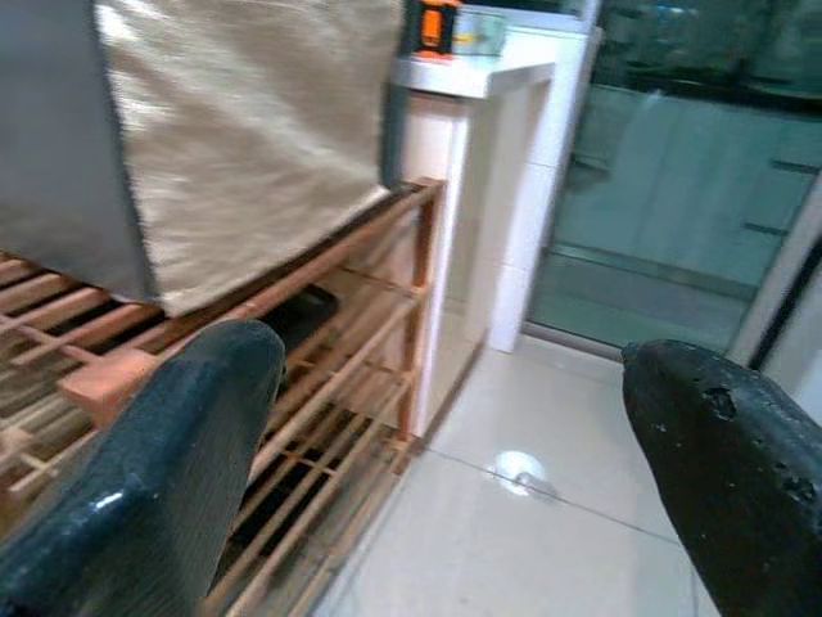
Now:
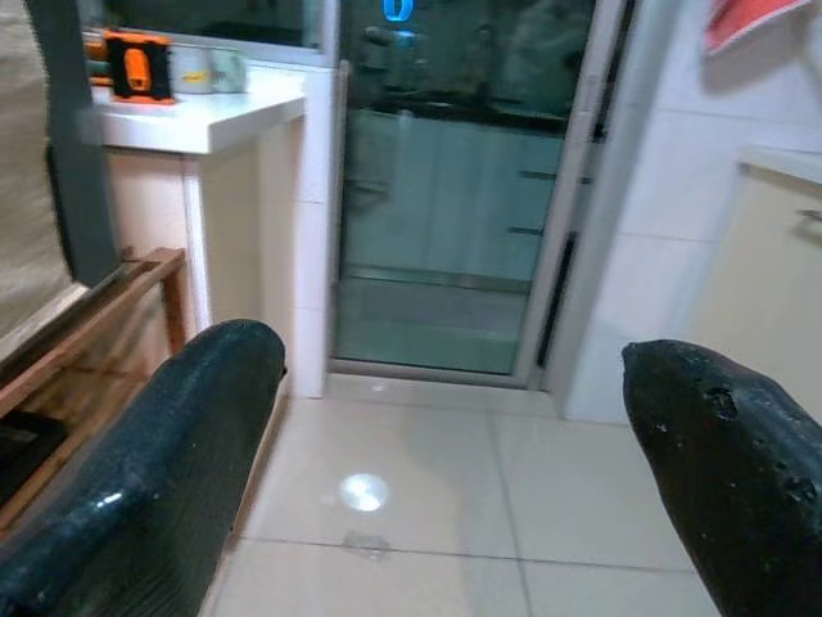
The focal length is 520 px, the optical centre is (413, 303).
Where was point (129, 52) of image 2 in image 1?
[427, 12]
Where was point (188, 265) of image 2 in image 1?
[443, 195]
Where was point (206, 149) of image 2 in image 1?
[482, 95]
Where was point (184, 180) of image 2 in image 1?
[456, 121]
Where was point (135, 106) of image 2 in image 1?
[421, 58]
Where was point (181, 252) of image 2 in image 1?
[440, 183]
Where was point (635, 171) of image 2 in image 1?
out of view
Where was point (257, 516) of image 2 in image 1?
[443, 436]
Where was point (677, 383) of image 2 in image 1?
on the gripper
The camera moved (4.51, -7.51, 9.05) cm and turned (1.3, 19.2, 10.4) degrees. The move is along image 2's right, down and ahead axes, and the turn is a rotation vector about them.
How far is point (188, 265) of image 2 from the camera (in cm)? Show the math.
Match in image 1: (443, 195)
Lens distortion: small
Corrected for the turn = (443, 195) rotated by (-1.3, -19.2, -10.4) degrees = (246, 215)
Disparity in x = 246 - 188 = 58 px
Pixels from centre = 246 - 413 = -167 px
Depth = (focal length * move right - pixels from centre * move ahead) / disparity = (520 * 4.51 - (-167) * 9.05) / 58 = (2345.2 - (-1511.35)) / 58 = 3856.55 / 58 = 66.5 cm
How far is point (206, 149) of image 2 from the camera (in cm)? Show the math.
Match in image 1: (482, 95)
Lens distortion: small
Corrected for the turn = (482, 95) rotated by (-1.3, -19.2, -10.4) degrees = (268, 111)
Disparity in x = 268 - 206 = 62 px
Pixels from centre = 268 - 413 = -145 px
Depth = (focal length * move right - pixels from centre * move ahead) / disparity = (520 * 4.51 - (-145) * 9.05) / 62 = (2345.2 - (-1312.25)) / 62 = 3657.45 / 62 = 59.0 cm
